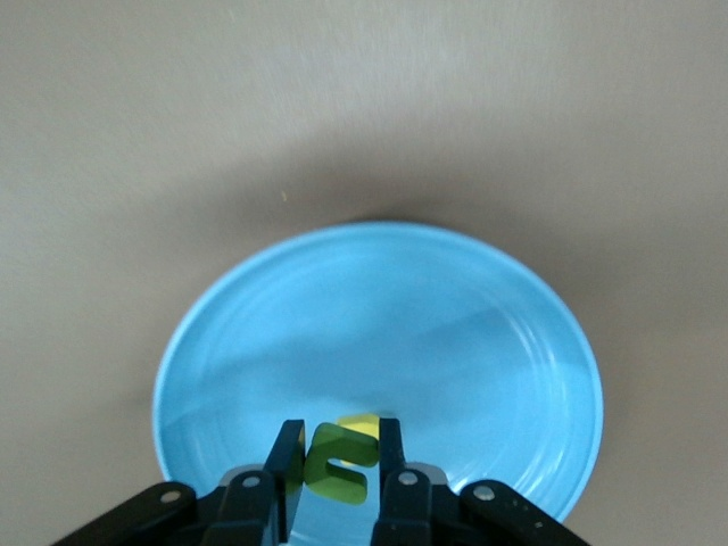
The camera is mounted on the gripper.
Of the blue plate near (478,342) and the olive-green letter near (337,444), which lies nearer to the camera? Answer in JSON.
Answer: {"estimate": "olive-green letter"}
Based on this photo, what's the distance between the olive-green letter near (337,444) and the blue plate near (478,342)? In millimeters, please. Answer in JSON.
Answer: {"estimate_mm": 86}
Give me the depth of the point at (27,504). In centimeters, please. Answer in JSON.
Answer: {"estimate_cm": 23.4}
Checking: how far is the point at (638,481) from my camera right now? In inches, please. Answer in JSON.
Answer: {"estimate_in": 9.2}
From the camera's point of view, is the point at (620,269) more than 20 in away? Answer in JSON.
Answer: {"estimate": false}
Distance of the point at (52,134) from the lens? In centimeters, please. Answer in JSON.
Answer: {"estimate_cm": 17.8}
